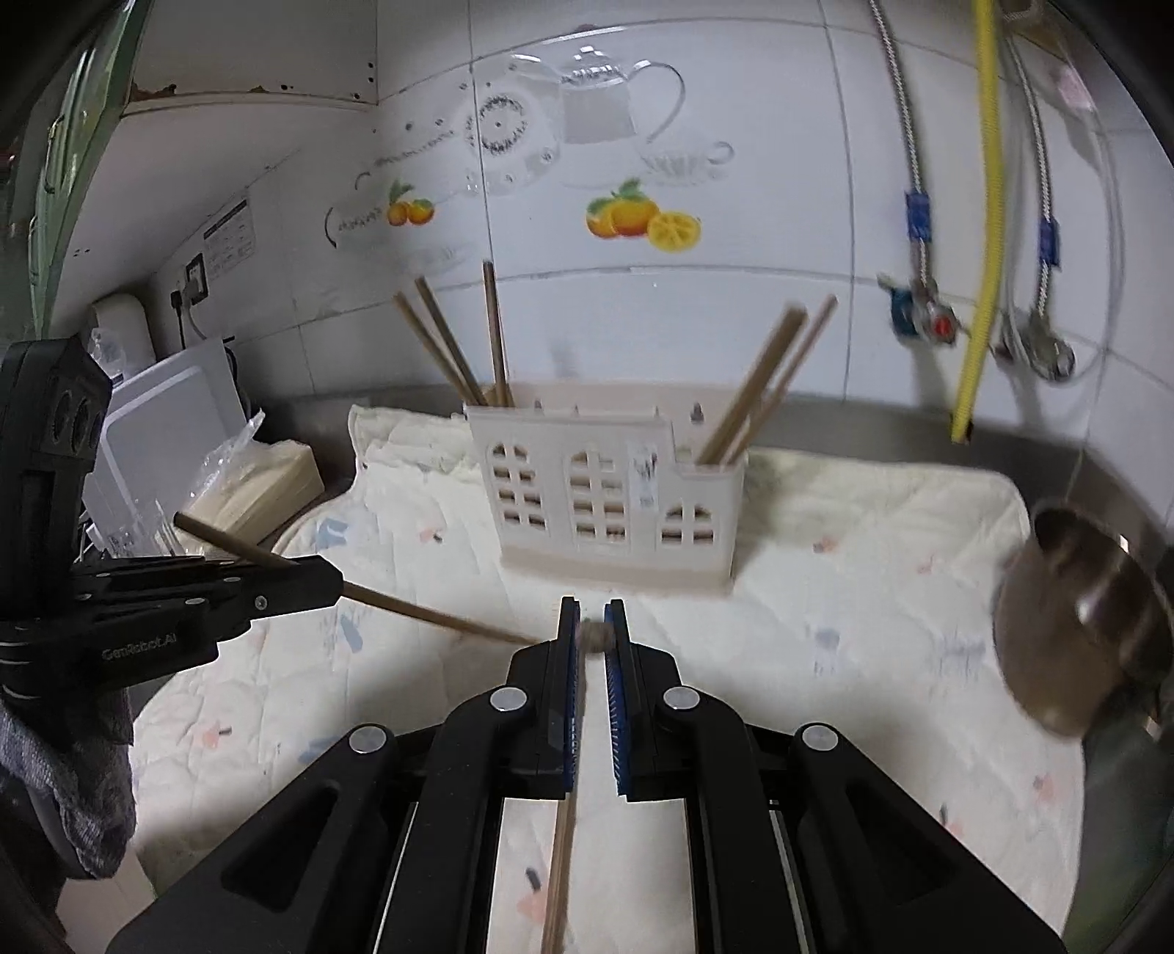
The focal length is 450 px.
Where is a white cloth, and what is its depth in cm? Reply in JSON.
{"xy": [853, 617], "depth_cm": 28.3}
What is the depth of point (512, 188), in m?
0.343
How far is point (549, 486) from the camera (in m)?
0.312
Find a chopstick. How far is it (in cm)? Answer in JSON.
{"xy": [735, 422], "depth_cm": 23.7}
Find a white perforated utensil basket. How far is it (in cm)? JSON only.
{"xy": [593, 485], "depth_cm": 30.0}
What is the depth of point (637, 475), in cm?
28.6
